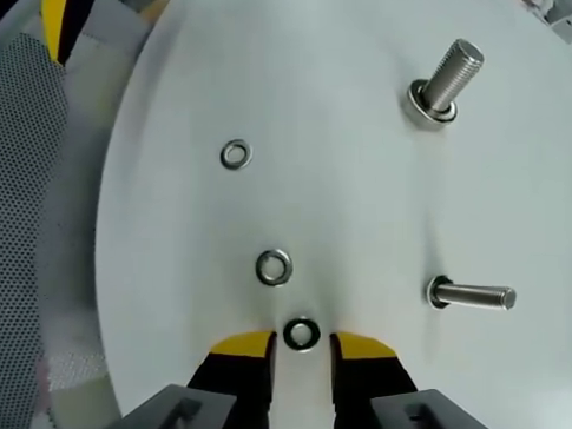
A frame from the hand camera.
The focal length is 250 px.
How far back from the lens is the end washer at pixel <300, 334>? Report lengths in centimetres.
11.9 centimetres
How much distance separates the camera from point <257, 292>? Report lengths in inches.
4.9 inches
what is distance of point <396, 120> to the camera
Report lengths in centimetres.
14.3 centimetres
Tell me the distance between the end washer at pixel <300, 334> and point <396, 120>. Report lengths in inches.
5.5 inches
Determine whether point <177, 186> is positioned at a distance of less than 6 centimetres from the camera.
No
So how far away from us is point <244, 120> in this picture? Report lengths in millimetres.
147 millimetres
